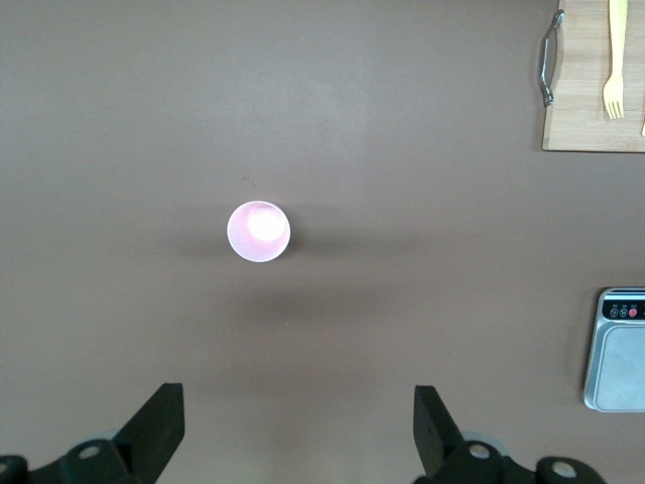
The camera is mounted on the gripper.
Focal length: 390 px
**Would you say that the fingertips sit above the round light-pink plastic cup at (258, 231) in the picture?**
no

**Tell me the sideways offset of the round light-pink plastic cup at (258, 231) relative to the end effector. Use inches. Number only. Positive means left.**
3.3

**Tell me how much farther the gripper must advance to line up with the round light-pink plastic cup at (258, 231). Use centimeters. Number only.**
39.0

